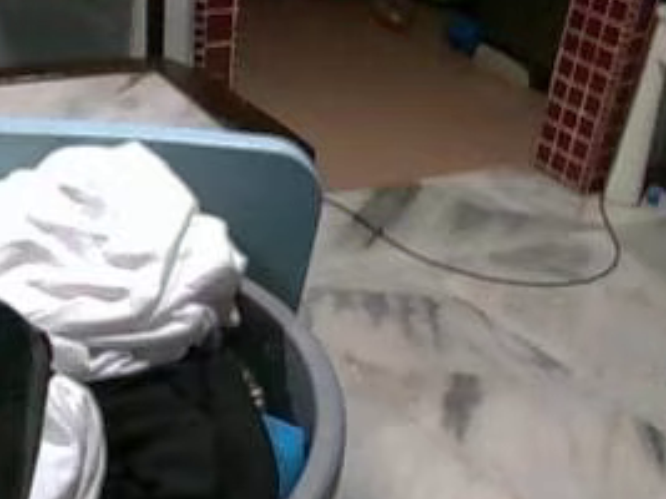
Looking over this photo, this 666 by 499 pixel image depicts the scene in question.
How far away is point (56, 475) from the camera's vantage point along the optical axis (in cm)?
35.7

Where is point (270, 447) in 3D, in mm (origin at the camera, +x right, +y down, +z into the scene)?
(-30, 96, 474)

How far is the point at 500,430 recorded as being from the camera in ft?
4.722

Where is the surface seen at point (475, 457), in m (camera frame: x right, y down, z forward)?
(0.199, 0.292, 1.379)

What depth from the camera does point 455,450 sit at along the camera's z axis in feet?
4.559

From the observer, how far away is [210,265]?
0.545m

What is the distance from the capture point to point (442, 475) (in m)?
1.341

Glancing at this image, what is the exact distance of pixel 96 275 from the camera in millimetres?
520

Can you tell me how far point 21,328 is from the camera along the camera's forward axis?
0.095 m

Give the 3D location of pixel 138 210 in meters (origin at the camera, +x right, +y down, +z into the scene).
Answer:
(-0.110, -0.021, 0.565)

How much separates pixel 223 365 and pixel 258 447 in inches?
3.22

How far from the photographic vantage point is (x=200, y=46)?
1.560 m

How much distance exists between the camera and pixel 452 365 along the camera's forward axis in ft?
5.135
